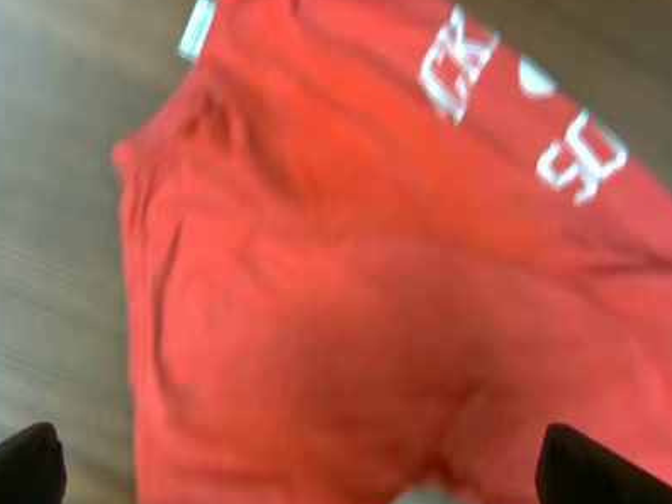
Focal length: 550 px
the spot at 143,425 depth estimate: 14 inches
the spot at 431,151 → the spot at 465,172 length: 1 inch
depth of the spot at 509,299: 16 inches
